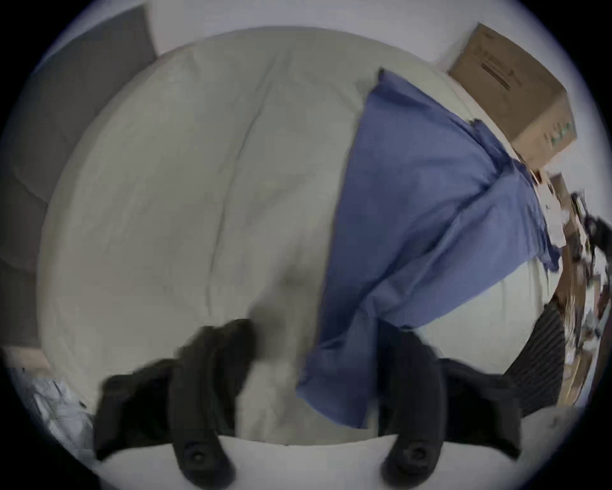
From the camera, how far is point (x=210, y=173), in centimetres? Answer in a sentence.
The camera sees point (x=210, y=173) at a depth of 11.2 centimetres.
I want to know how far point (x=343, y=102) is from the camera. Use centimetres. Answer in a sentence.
The distance between the lens and point (x=343, y=102) is 14.5 centimetres.
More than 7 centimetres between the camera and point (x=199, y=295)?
yes
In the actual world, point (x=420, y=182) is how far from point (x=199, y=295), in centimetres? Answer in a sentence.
Going straight from point (x=420, y=182) to point (x=199, y=295) covers 17.8 centimetres.
